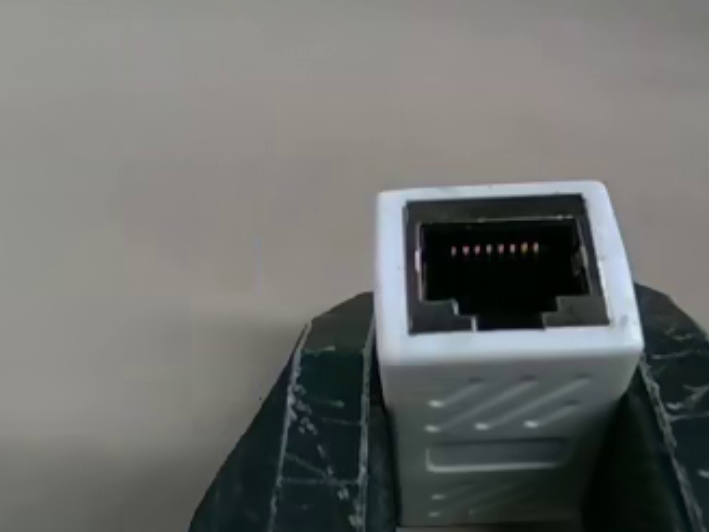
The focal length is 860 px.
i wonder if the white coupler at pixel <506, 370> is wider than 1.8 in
no

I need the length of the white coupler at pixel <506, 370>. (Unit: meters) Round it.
0.03 m.

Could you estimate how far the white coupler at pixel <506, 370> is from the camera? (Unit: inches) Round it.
Estimated at 3 in.

